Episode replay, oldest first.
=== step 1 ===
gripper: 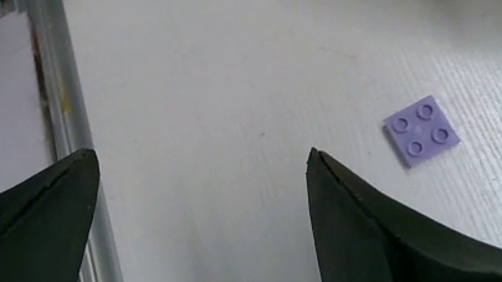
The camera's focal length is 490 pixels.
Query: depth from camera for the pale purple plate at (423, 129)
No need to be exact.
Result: The pale purple plate at (423, 129) has a depth from the camera of 282 millimeters.
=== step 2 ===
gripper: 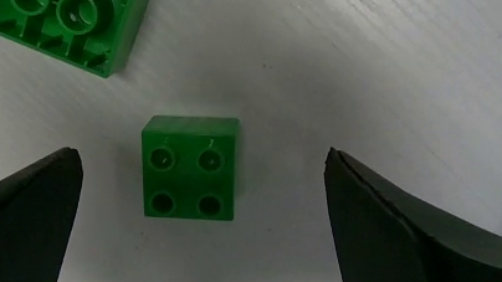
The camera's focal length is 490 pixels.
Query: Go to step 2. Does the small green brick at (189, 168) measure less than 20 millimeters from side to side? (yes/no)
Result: No
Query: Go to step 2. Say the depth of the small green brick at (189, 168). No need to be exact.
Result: The distance between the lens and the small green brick at (189, 168) is 163 millimeters.
